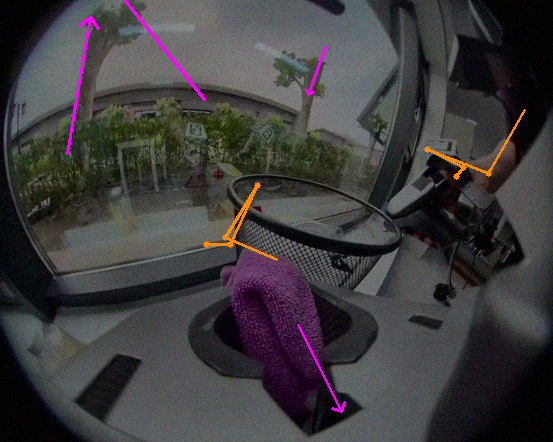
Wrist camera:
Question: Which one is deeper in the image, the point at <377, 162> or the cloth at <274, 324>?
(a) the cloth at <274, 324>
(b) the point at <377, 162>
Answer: b

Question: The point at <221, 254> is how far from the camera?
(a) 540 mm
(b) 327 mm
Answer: b

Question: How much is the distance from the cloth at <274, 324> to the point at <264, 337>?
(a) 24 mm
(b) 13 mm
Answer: b

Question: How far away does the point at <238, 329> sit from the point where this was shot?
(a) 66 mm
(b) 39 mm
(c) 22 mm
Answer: a

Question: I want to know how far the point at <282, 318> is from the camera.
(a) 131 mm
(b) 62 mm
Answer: b

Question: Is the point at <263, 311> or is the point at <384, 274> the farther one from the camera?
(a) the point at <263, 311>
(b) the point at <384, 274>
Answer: b

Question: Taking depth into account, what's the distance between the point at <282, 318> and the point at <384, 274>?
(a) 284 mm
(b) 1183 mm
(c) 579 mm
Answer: c

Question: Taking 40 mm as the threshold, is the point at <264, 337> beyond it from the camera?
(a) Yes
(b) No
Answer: a

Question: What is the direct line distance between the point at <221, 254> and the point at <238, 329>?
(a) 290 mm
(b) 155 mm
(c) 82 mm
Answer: a

